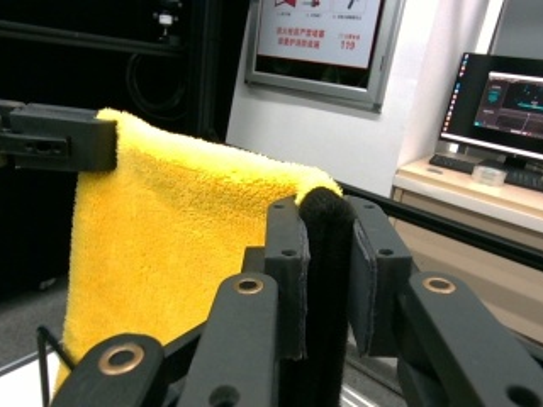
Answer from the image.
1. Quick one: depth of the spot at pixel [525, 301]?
112.0 cm, roughly.
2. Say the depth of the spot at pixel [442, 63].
130.1 cm or so.
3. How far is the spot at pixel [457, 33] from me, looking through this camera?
The camera is 132.5 cm from the spot at pixel [457, 33].
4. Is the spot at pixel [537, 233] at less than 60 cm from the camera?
No.
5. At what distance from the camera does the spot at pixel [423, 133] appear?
138.4 cm from the camera.
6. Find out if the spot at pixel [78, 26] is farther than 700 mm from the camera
Yes.
